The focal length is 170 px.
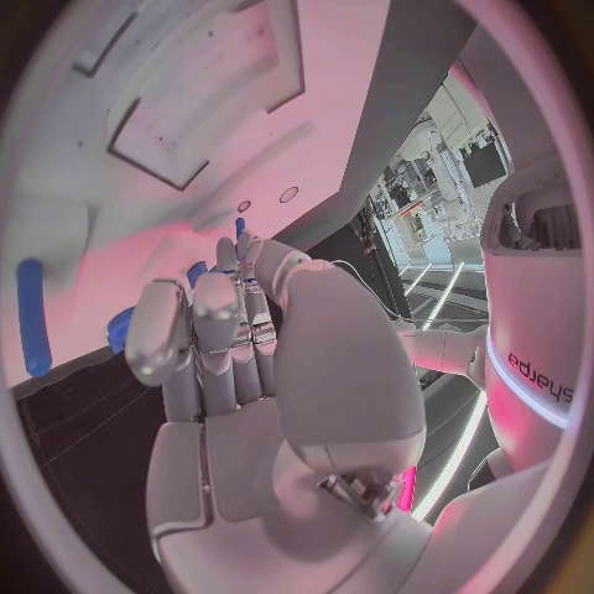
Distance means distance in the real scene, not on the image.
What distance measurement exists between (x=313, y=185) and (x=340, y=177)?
0.056 metres

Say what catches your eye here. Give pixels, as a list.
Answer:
- blue peg (35, 316)

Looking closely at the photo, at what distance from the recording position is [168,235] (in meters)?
0.103

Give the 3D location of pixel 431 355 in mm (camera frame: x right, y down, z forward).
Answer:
(372, 126, 337)

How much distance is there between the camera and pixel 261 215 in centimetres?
17.1

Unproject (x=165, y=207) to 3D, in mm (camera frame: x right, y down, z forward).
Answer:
(-78, -44, 81)

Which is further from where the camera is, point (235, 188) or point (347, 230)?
point (347, 230)

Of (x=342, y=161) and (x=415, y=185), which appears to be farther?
(x=415, y=185)

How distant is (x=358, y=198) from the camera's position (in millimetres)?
364

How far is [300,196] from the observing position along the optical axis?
185 mm

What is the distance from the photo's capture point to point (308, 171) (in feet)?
0.483

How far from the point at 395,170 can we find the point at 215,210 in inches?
144.20

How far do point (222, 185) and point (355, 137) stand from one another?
136 millimetres

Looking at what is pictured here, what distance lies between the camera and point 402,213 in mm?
2296

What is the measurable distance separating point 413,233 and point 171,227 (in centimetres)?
340.6

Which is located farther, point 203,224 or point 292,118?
point 203,224

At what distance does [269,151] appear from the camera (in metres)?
0.095

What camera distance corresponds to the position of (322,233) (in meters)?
0.501
